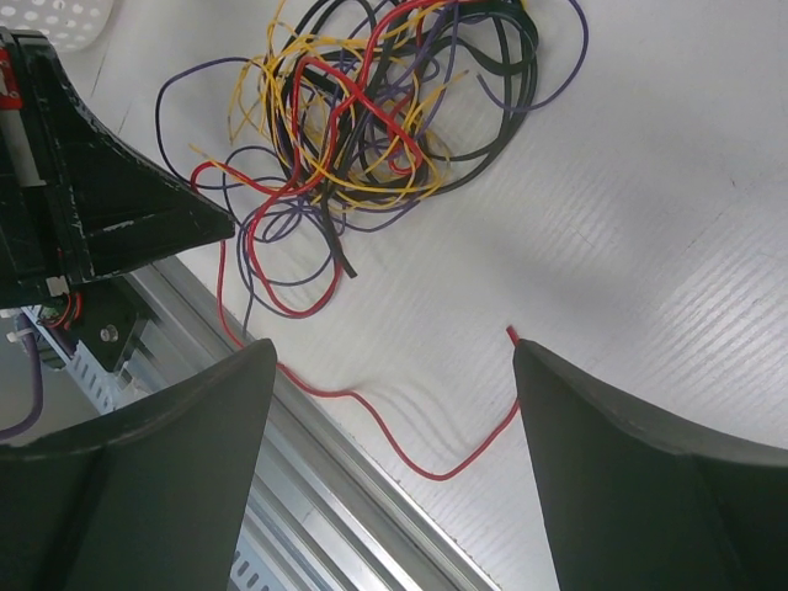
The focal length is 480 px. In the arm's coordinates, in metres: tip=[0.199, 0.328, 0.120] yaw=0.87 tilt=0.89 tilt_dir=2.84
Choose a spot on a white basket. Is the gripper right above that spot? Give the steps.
White basket: at (72, 24)
Where the gripper would land: (486, 319)
Error right in the image ≈ -0.275 m
Error up in the image ≈ 0.191 m
Image right, in the arm's axes = (cos(yaw), sin(yaw)) = (cos(0.87), sin(0.87)) = (0.645, 0.764)
Image up, in the arm's axes = (-sin(yaw), cos(yaw)) = (-0.764, 0.645)
Move = error right · image right + error up · image up = -0.275 · (0.645, 0.764) + 0.191 · (-0.764, 0.645) = (-0.323, -0.087) m
New position = tip + move = (0.199, 0.328) + (-0.323, -0.087) = (-0.124, 0.241) m
Distance to move = √((-0.323)² + (-0.087)²) = 0.335 m
Lined up (within 0.02 m)? 0.335 ≥ 0.02, so no
